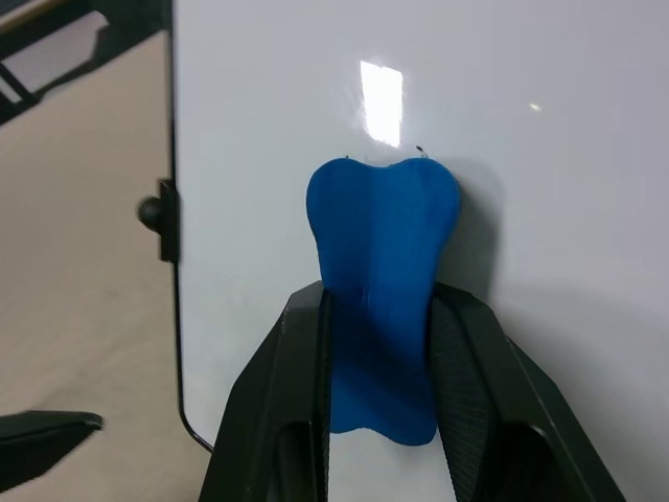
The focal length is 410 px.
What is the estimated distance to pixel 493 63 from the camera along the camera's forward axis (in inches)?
3.46

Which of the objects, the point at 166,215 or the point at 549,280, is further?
the point at 166,215

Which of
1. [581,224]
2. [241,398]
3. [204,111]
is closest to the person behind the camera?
[241,398]

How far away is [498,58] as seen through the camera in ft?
0.286

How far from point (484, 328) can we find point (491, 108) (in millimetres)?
50

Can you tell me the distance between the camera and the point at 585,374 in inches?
3.56

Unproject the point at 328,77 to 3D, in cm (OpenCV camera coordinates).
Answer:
(0.0, -4.7, 11.1)

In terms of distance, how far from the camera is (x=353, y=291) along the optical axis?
90mm

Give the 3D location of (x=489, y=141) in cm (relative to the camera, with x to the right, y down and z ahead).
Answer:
(3.6, -2.4, 9.2)

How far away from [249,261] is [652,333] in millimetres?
113

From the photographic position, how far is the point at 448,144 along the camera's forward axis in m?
0.098

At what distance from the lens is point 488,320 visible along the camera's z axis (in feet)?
0.239

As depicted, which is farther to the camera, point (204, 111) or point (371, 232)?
point (204, 111)

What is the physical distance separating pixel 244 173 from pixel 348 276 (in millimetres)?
64

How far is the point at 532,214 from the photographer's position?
9.0 centimetres

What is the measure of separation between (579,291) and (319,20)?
0.092 meters

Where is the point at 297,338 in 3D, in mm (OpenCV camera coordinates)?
(-5, 15, 71)

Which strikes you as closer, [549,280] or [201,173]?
[549,280]

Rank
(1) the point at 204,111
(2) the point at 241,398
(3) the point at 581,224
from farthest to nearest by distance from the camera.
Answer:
(1) the point at 204,111 > (3) the point at 581,224 > (2) the point at 241,398

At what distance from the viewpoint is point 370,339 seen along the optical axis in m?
0.091

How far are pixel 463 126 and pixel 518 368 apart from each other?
5.6 centimetres

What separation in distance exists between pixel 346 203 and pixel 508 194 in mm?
37

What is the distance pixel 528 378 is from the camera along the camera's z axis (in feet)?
0.208
